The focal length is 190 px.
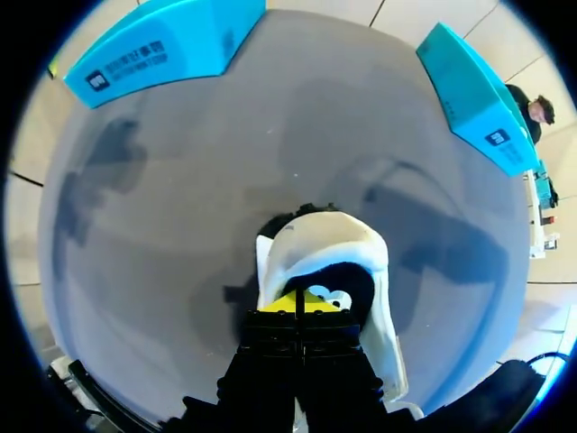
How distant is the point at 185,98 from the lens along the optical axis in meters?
0.186

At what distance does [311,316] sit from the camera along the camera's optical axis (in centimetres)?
7.9

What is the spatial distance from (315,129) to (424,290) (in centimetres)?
25.0

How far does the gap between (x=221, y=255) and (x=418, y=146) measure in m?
0.298

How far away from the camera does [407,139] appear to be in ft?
0.739

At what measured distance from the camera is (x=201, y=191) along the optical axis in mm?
179

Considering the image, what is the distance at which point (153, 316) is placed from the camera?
15.3cm

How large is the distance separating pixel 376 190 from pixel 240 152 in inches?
6.28

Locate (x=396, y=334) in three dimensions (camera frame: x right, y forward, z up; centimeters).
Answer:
(12.4, 19.4, -14.7)

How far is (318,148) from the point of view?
202mm

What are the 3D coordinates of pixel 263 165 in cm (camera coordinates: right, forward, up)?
(-3.9, 19.1, 5.9)

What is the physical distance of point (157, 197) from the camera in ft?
0.559

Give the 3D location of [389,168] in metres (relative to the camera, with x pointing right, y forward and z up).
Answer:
(0.110, 0.214, 0.067)

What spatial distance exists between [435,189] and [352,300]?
0.222 m

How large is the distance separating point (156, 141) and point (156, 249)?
137 mm

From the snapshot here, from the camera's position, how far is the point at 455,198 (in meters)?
0.231

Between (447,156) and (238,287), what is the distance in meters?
0.364

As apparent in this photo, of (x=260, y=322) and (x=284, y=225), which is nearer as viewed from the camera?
(x=260, y=322)

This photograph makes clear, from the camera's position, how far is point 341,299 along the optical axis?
107mm

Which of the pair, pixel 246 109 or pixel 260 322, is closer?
pixel 260 322

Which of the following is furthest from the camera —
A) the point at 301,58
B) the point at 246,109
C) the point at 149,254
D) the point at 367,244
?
the point at 301,58

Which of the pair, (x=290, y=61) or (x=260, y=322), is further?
(x=290, y=61)

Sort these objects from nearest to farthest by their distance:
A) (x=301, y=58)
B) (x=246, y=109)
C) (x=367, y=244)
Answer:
1. (x=367, y=244)
2. (x=246, y=109)
3. (x=301, y=58)
